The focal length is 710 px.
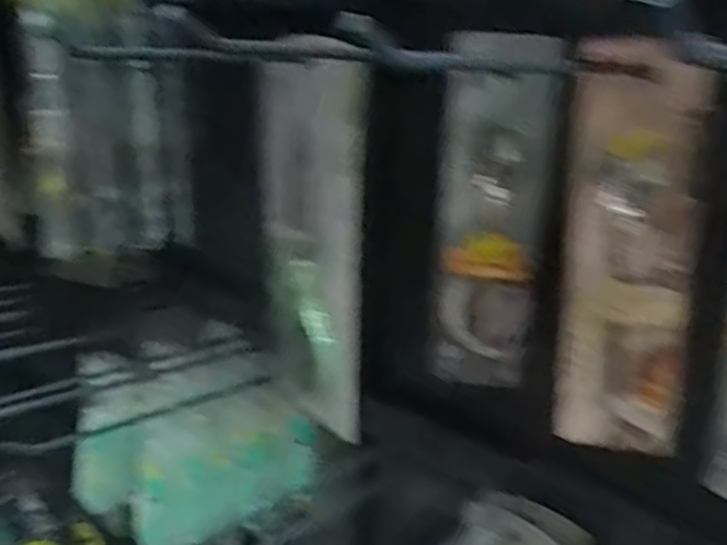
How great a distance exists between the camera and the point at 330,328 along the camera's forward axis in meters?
0.490

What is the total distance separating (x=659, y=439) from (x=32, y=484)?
90.8cm

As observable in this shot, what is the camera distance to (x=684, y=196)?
1.287ft

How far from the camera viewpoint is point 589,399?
45.0 centimetres

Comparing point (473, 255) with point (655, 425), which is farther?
point (473, 255)

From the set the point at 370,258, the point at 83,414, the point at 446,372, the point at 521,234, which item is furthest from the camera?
the point at 83,414

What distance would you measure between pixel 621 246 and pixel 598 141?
0.063 m

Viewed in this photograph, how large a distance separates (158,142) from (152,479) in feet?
0.937

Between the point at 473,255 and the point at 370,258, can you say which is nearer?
the point at 473,255

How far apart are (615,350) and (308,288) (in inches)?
8.15

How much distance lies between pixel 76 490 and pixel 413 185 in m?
0.434

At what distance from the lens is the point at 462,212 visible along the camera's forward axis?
0.489 m

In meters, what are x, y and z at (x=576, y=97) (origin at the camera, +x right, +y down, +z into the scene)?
(0.121, -0.099, 0.405)

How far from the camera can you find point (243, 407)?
25.55 inches

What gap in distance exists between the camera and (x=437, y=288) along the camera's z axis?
513mm

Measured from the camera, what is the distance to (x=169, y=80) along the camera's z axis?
1.734 ft

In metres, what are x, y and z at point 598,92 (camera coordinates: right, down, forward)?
(0.130, -0.099, 0.393)

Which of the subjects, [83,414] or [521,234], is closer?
[521,234]

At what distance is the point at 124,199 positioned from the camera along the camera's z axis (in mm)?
536

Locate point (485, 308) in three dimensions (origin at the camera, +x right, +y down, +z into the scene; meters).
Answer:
(0.088, 0.026, 0.513)

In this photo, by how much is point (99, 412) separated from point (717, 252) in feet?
1.746

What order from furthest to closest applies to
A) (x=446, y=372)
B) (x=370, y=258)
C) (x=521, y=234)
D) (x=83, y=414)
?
(x=83, y=414), (x=370, y=258), (x=446, y=372), (x=521, y=234)

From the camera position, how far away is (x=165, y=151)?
55.7cm
